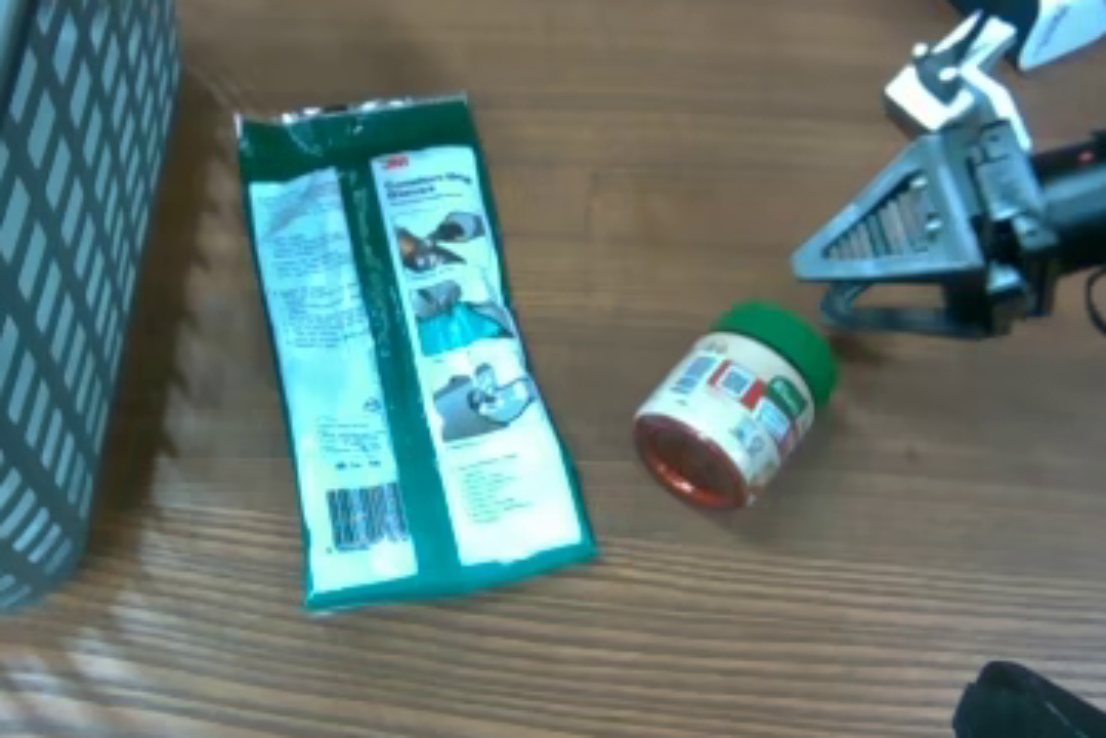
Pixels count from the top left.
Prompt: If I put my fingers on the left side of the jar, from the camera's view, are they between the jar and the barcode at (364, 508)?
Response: yes

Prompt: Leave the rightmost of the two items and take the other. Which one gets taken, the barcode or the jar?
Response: the barcode

